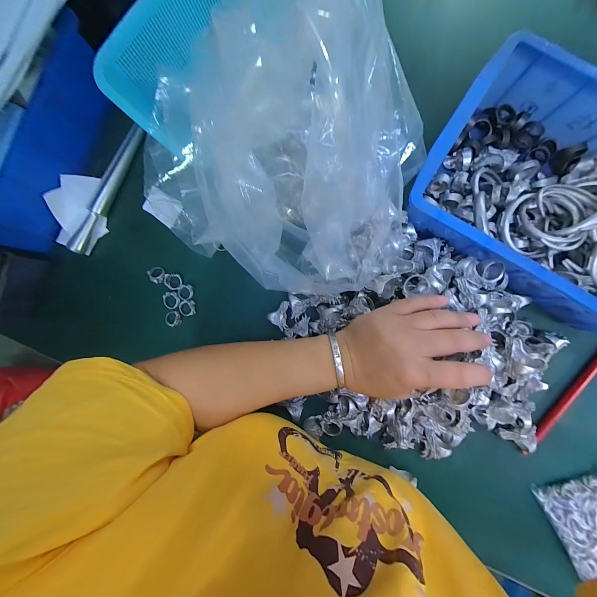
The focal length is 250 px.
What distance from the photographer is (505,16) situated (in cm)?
33.7

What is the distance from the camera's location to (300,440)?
25.1cm

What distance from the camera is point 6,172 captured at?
10.64 inches

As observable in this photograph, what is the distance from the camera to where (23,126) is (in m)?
0.284

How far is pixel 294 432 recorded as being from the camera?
0.255 metres

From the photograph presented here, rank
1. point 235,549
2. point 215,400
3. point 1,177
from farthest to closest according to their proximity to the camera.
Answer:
point 1,177 → point 215,400 → point 235,549

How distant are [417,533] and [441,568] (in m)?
0.027

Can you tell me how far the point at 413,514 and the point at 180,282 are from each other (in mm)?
366

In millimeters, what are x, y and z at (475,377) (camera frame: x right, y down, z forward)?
(136, 61, 195)

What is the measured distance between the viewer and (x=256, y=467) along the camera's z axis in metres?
0.189

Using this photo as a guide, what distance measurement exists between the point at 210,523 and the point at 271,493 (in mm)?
53

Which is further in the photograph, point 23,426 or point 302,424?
point 302,424

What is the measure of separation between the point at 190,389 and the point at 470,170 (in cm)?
41.3

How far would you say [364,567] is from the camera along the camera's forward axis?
0.166m

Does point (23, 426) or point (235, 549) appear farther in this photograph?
point (23, 426)

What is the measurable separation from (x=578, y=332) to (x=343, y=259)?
0.313 metres

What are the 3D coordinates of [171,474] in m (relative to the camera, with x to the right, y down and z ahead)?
(-0.079, 0.109, 0.156)

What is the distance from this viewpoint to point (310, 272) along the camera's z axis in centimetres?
30.4

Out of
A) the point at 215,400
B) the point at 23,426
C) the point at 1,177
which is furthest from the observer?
the point at 1,177

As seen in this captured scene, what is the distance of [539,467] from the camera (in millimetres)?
325

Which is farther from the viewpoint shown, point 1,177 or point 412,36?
point 412,36

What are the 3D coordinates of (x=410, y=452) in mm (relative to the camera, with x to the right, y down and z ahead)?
(145, 200, 330)

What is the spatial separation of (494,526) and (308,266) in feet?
1.354
